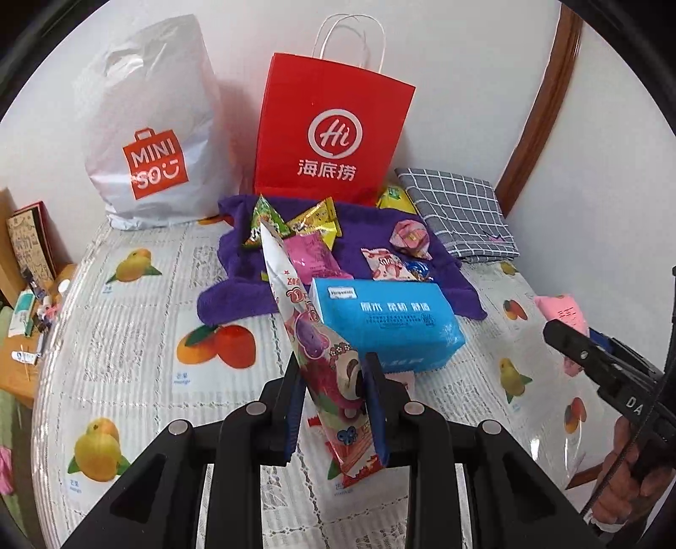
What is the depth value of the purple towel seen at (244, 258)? 0.299 m
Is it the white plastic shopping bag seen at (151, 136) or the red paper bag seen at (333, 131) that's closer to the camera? The white plastic shopping bag
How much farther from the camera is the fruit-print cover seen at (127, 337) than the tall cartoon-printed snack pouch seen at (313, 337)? 0.103 m
